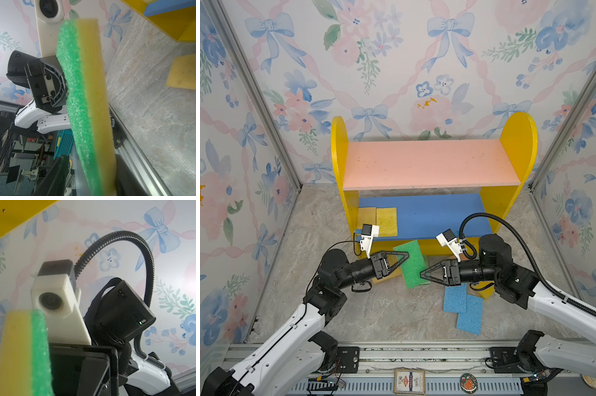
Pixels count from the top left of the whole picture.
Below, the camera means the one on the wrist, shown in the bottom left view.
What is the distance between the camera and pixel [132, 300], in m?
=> Approximately 0.277 m
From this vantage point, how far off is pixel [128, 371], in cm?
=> Approximately 39.4 cm
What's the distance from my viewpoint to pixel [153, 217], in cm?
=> Approximately 75.5 cm
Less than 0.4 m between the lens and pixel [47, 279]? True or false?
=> True
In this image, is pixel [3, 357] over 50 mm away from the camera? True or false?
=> True
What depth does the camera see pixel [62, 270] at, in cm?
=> Approximately 17.7 cm
